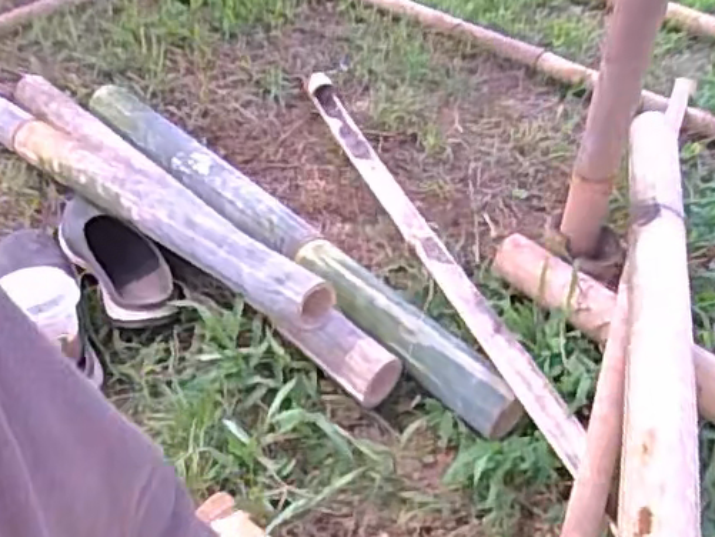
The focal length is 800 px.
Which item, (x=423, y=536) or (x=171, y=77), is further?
(x=171, y=77)

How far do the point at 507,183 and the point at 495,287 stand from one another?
0.965 ft

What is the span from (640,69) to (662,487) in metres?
0.435

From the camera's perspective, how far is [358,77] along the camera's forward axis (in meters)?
1.428

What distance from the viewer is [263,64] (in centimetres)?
147.0

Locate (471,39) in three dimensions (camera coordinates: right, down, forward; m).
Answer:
(0.232, -0.466, 1.617)

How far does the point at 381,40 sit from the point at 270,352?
884 millimetres

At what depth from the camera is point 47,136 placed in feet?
3.785

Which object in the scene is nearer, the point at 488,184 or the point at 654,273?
the point at 654,273

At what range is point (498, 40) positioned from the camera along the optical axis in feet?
5.314

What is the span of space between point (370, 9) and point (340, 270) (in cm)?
91.2

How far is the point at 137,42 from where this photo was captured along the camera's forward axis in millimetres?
1464

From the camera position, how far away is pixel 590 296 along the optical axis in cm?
89.8

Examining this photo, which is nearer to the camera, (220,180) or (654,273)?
(654,273)

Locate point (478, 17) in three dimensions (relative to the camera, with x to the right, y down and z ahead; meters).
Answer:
(0.260, -0.537, 1.706)

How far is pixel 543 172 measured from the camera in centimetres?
125.4

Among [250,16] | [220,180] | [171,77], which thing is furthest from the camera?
[250,16]

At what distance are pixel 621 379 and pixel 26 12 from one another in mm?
1338

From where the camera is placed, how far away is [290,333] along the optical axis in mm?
889

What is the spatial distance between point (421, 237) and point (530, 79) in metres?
0.647

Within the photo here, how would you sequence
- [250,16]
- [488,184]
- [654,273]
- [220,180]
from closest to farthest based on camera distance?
1. [654,273]
2. [220,180]
3. [488,184]
4. [250,16]

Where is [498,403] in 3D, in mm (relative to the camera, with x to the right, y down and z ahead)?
(143, 136, 804)

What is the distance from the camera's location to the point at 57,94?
1265mm
